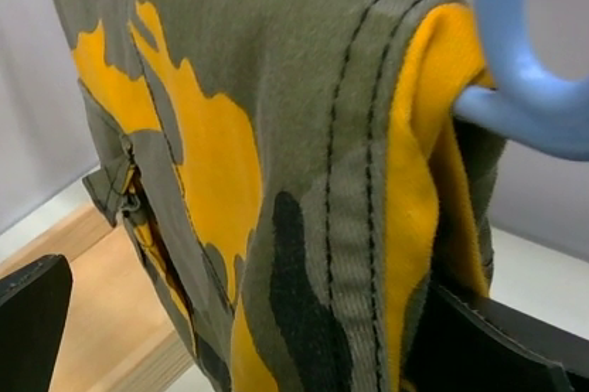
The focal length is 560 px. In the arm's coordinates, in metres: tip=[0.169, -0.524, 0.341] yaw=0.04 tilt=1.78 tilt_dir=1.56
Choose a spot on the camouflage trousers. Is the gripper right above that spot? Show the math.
Camouflage trousers: pixel (241, 181)
Spot straight below the gripper: (222, 266)
Offset right in the image ≈ 0.012 m
Offset up in the image ≈ -0.003 m
Image right, in the arm's axes = (cos(yaw), sin(yaw)) = (cos(0.04), sin(0.04)) = (0.999, 0.040)
Image up, in the arm's axes = (-sin(yaw), cos(yaw)) = (-0.040, 0.999)
Move = offset right × image right + offset up × image up = 0.012 × (0.999, 0.040) + (-0.003) × (-0.040, 0.999) = (0.012, -0.003) m
Target = tip + move = (0.169, -0.524) + (0.012, -0.003) = (0.181, -0.527) m
Distance to move = √(0.012² + (-0.003)²) = 0.012 m
Lined up (within 0.02 m)? 0.012 < 0.02, so yes
